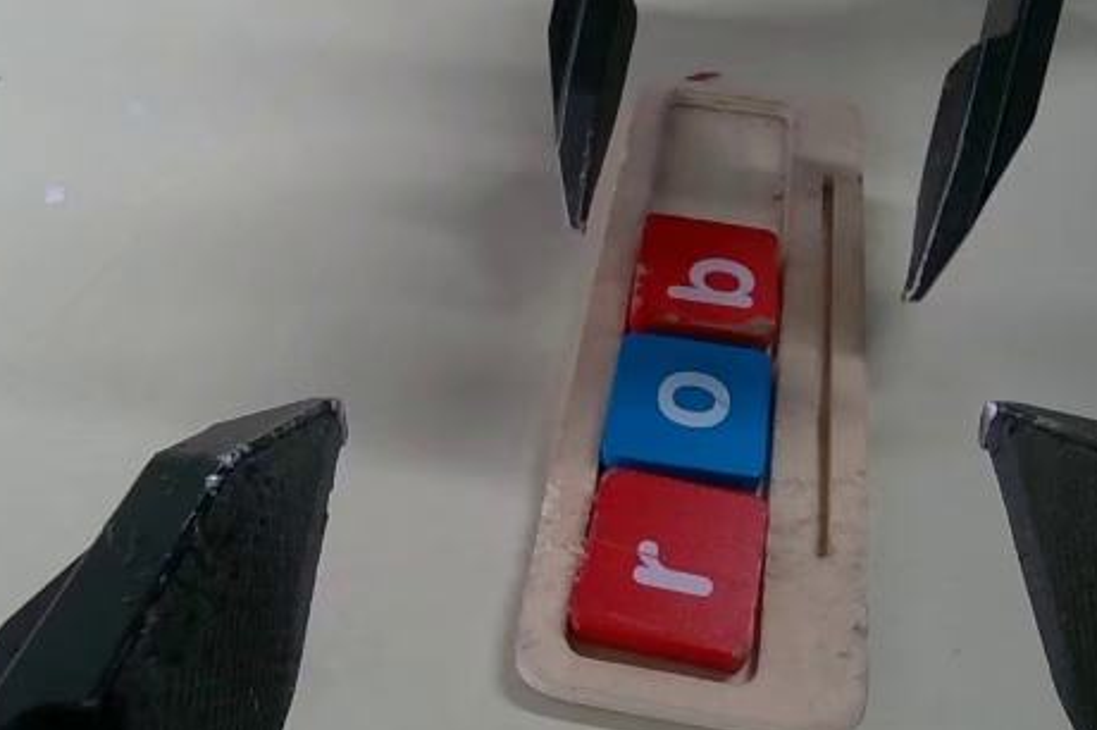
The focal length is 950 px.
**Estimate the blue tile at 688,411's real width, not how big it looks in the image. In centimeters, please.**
3 cm

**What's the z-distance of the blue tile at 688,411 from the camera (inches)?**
7 in

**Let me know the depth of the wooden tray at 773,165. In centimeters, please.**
23 cm

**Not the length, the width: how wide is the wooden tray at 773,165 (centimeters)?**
6 cm

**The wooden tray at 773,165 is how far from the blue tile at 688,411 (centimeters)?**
9 cm

